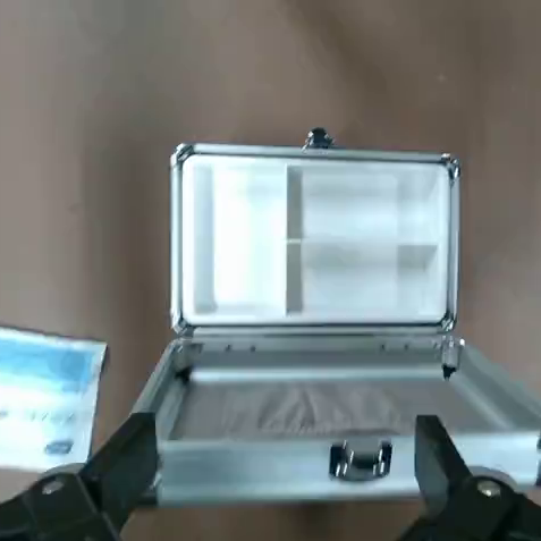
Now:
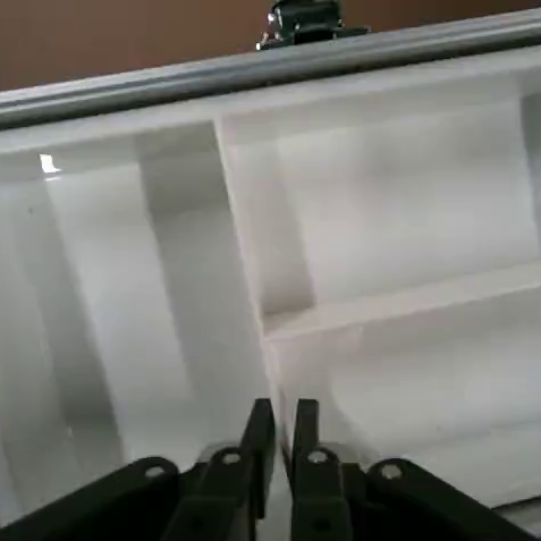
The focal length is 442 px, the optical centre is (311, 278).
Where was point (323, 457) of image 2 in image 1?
on the gripper
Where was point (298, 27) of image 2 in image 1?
[317, 143]
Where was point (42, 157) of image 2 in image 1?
[225, 165]
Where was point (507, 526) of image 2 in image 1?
on the gripper
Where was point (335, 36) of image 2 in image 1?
[329, 147]
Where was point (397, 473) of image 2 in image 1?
on the gripper
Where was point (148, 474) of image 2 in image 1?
on the gripper
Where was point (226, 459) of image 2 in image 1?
on the gripper
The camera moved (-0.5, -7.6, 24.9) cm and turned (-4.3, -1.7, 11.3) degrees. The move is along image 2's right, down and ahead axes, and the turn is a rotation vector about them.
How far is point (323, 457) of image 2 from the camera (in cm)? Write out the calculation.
Same point in image 1: it moves with the camera, so can't triangulate
Depth by eye ≈ 10.8 cm
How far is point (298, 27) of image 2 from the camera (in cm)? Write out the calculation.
Same point in image 1: (317, 143)
Lens distortion: small
Without the rotation = (317, 143) rotated by (4.3, 1.7, -11.3) degrees = (300, 106)
Disparity in y = 106 − 27 = 79 px
Pixels from centre = 106 − 278 = -172 px
Depth = (focal length × move down − pixels from centre × move ahead) ÷ disparity = (442 × (-7.6) − (-172) × 24.9) ÷ 79 = (-3359.2 − (-4282.8)) ÷ 79 = 923.6 ÷ 79 = 11.7 cm
